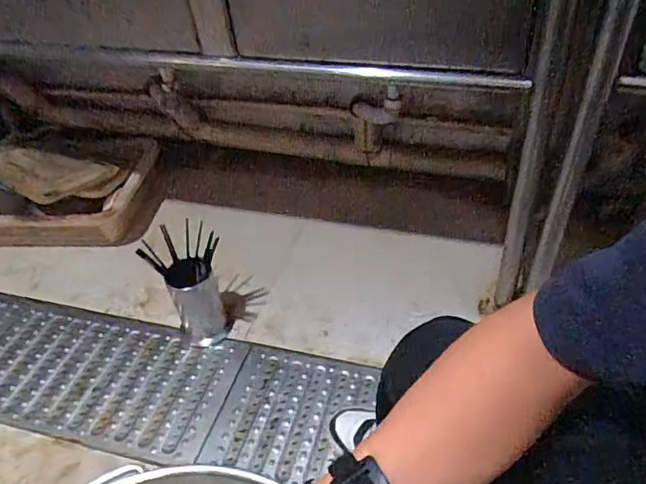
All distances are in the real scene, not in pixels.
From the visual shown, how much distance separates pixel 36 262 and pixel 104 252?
188 mm

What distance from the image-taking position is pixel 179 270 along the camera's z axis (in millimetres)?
1078

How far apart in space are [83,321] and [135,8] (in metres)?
0.73

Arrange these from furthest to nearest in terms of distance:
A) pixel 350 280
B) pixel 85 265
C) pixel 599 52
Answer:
pixel 85 265
pixel 350 280
pixel 599 52

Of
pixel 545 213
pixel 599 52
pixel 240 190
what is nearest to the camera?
pixel 599 52

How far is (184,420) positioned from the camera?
103.7 centimetres

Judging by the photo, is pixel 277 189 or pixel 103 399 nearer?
pixel 103 399

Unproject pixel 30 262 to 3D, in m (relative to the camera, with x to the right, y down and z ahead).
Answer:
(-0.811, 0.056, 1.459)

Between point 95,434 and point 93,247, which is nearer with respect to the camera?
point 95,434

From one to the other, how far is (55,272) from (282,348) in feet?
2.42

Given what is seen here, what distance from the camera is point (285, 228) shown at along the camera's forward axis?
1.39 m

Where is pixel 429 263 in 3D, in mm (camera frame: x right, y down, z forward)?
(275, 55, 1279)

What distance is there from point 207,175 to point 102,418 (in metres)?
0.90

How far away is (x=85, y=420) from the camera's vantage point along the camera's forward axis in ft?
3.50

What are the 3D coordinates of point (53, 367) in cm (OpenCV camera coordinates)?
(-59.9, 28.0, 117.5)

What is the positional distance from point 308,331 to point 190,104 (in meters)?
0.74

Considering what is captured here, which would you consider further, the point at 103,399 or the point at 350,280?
the point at 350,280

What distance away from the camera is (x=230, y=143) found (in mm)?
1632

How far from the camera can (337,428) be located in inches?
36.63

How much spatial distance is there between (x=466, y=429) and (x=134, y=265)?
1194 mm

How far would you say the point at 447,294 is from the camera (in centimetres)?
120.7

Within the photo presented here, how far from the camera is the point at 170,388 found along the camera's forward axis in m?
1.09

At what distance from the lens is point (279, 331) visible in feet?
3.85
